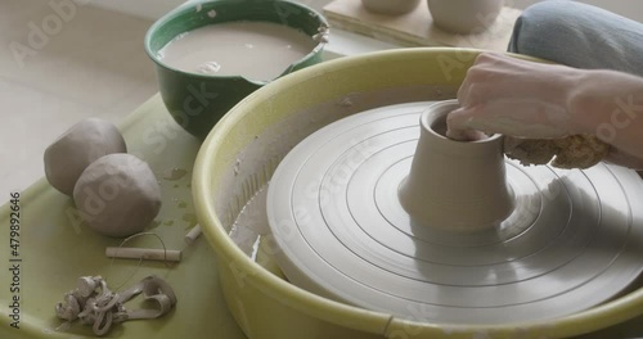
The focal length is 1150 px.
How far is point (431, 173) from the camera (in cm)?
104.4
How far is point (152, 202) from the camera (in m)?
1.19
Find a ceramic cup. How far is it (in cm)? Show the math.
Position in the image: (455, 179)
Endpoints: (423, 113), (481, 229)
Span in the image = √((481 - 423)² + (229 - 113)²) = 130 px
True span ≈ 11.8 cm
Distance from the camera = focal length · true span / span in the image = 1150 · 11.8 / 130 = 104.4 cm
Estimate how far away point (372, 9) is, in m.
1.65
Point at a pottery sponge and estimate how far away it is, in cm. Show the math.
Position in the image: (557, 150)
Endpoints: (504, 149), (608, 152)
Span in the image = √((608 - 504)² + (152 - 149)²) = 104 px
True span ≈ 9.2 cm
Distance from the camera = focal length · true span / span in the image = 1150 · 9.2 / 104 = 101.7 cm
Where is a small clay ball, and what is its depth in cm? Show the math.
Position in the image: (117, 195)
Endpoints: (75, 188), (160, 202)
Span in the image = √((160 - 75)² + (202 - 188)²) = 86 px
True span ≈ 8.8 cm
Distance from the camera = focal length · true span / span in the image = 1150 · 8.8 / 86 = 117.7 cm
